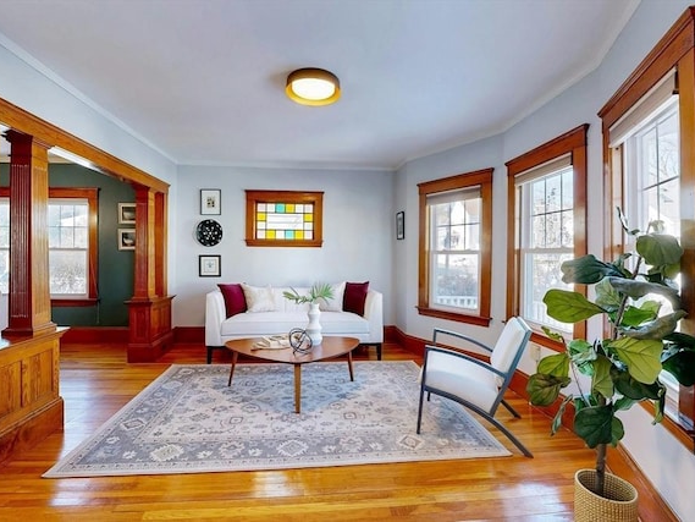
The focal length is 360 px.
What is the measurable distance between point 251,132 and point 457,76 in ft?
7.11

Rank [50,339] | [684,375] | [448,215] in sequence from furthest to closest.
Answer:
1. [448,215]
2. [50,339]
3. [684,375]

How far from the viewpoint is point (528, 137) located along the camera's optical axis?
10.6ft

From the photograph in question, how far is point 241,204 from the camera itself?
509cm

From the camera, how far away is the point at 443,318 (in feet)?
14.2

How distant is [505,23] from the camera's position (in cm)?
200

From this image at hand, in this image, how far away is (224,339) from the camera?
4124mm

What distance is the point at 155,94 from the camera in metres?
2.86

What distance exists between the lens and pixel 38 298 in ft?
7.97

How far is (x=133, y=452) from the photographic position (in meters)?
2.21

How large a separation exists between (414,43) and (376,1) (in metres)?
0.45

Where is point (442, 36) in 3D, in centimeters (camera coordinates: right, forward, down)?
(55, 210, -131)

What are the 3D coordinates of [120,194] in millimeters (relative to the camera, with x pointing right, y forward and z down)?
(-3163, 4887, -918)

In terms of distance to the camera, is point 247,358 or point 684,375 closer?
point 684,375

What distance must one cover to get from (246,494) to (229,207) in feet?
13.0

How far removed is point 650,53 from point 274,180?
4.23 meters

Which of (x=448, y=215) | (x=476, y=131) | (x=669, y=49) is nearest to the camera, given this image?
(x=669, y=49)

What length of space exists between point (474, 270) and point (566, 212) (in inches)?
54.0

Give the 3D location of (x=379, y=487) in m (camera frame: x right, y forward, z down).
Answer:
(0.17, 1.95, 1.23)

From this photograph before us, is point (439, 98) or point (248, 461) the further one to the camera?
point (439, 98)

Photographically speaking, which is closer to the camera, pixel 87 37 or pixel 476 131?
pixel 87 37

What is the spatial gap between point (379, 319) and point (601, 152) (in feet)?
9.32

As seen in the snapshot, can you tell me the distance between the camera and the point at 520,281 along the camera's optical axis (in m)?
3.37
